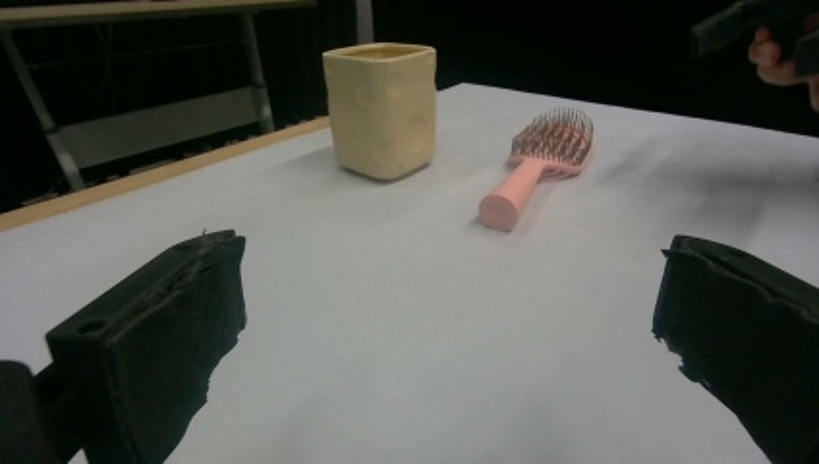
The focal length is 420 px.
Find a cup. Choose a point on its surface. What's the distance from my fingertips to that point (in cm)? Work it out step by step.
Where the fingertips would meet: pixel (445, 260), depth: about 11.4 cm
Cup: pixel (379, 74), depth: about 33.8 cm
Forward = object depth - fingertip depth = 33.8 - 11.4 = 22.4 cm
Right of the fingertips: about -3.4 cm
Down from the fingertips: about -13.5 cm
Straight-line distance = sqrt(forward^2 + right^2 + down^2) = sqrt(22.4^2 + (-3.4)^2 + (-13.5)^2) = 26.4 cm
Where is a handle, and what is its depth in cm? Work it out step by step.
Position in the image: (501, 205)
Edge pixels: (497, 185), (527, 200)
Apparent span = sqrt((527 - 497)^2 + (200 - 185)^2) = 34 px
Physical span: about 2.5 cm
Distance = focal length * physical span / apparent span = 420 * 2.5 / 34 = 30.9 cm
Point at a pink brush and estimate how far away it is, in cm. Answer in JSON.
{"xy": [553, 144], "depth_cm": 39.9}
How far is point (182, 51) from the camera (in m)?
1.635
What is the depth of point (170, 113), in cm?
161.7
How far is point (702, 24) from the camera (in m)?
0.330
